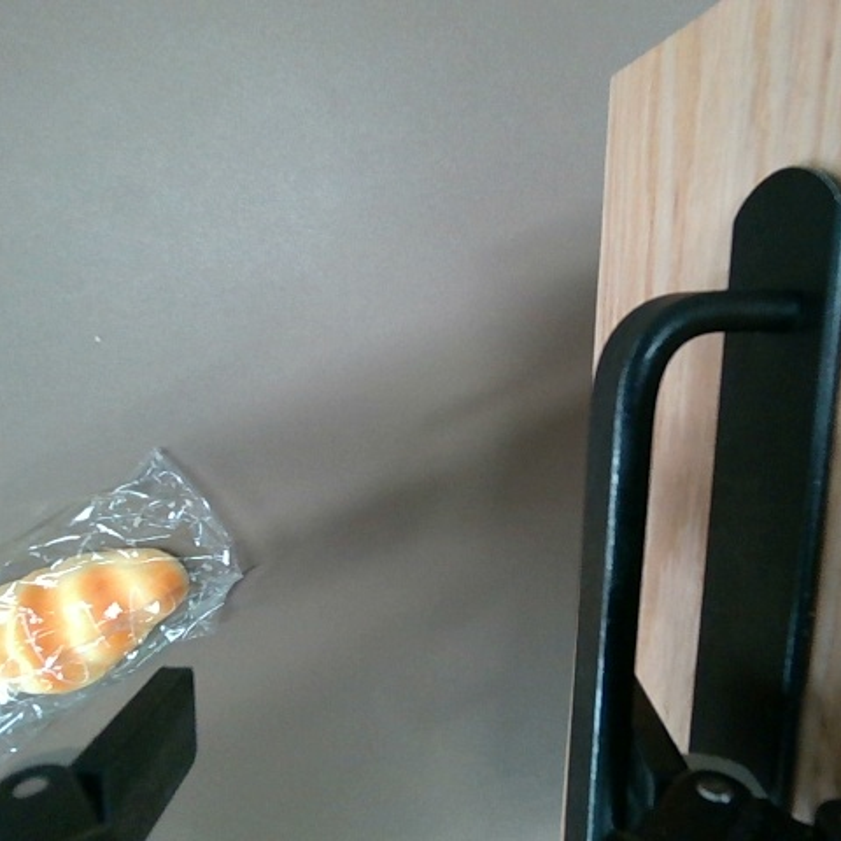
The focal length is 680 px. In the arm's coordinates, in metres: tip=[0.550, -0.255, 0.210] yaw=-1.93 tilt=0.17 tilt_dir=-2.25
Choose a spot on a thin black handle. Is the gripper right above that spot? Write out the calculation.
Thin black handle: pixel (617, 579)
Spot straight below the gripper: (350, 446)
Gap right in the image ≈ 0.034 m
Gap up in the image ≈ 0.037 m (as if seen from straight overhead; perspective puts the point's pixel below the landing spot)
Image right, in the arm's axes = (cos(yaw), sin(yaw)) = (cos(-1.93), sin(-1.93)) = (-0.352, -0.936)
Image up, in the arm's axes = (-sin(yaw), cos(yaw)) = (0.936, -0.352)
Move = gap right · image right + gap up · image up = 0.034 · (-0.352, -0.936) + 0.037 · (0.936, -0.352) = (0.023, -0.045) m
New position = tip + move = (0.550, -0.255) + (0.023, -0.045) = (0.573, -0.300) m
Distance to move = √(0.023² + (-0.045)²) = 0.051 m
Lined up (within 0.02 m)? 0.051 ≥ 0.02, so no
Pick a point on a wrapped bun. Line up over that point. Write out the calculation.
Wrapped bun: pixel (51, 624)
Spot straight below the gripper: (350, 446)
Gap right in the image ≈ -0.146 m
Gap up in the image ≈ -0.074 m
Image right, in the arm's axes = (cos(yaw), sin(yaw)) = (cos(-1.93), sin(-1.93)) = (-0.352, -0.936)
Image up, in the arm's axes = (-sin(yaw), cos(yaw)) = (0.936, -0.352)
Move = gap right · image right + gap up · image up = -0.146 · (-0.352, -0.936) + (-0.074) · (0.936, -0.352) = (-0.018, 0.163) m
New position = tip + move = (0.550, -0.255) + (-0.018, 0.163) = (0.532, -0.092) m
Distance to move = √((-0.018)² + 0.163²) = 0.164 m
Lined up before moving (within 0.02 m)? 0.164 ≥ 0.02, so no
